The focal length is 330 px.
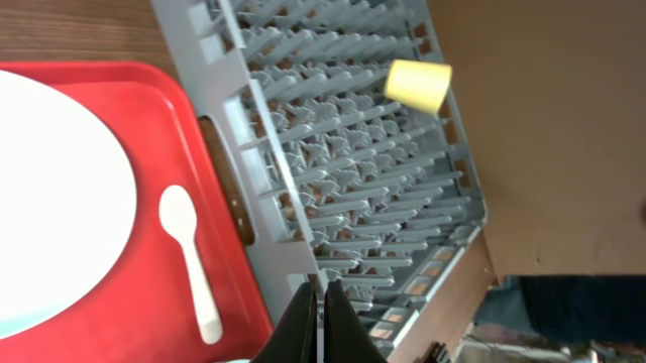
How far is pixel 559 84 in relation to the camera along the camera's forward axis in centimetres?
64.7

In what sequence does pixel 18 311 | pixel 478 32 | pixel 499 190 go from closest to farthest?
1. pixel 18 311
2. pixel 478 32
3. pixel 499 190

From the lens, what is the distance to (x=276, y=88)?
1.154 ft

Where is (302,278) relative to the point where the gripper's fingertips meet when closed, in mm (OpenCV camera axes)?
(-21, 66, 242)

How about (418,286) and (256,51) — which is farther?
(418,286)

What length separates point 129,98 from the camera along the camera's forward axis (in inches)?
12.14

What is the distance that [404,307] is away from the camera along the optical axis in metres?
0.43

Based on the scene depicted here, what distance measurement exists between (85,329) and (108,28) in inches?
10.61

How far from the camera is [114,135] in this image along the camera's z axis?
0.29m

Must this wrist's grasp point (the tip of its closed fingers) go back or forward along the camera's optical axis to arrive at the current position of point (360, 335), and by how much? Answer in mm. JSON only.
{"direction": "back", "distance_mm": 31}

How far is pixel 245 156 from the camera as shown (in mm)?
327

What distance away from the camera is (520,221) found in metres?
0.77

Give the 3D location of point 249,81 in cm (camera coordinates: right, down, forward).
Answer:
(-6.5, -9.0, 29.0)

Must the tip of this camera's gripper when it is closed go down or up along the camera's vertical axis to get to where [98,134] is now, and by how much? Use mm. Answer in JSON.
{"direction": "up", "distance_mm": 74}

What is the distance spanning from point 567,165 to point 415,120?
34.2 cm

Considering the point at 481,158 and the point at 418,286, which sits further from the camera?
the point at 481,158

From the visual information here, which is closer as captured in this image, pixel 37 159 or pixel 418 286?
pixel 37 159

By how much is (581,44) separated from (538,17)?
3.70 inches

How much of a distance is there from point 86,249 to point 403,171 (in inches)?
16.62

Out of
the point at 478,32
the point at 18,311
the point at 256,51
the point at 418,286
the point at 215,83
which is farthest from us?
the point at 478,32

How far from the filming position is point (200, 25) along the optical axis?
1.024 ft

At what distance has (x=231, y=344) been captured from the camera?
0.34 metres

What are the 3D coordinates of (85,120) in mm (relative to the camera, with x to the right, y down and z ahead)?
(-194, -51, 264)

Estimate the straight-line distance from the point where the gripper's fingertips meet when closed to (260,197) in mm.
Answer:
242

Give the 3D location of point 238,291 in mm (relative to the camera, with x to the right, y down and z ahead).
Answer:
(-91, 118, 351)

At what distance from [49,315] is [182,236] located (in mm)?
110

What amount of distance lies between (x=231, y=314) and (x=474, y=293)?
0.64m
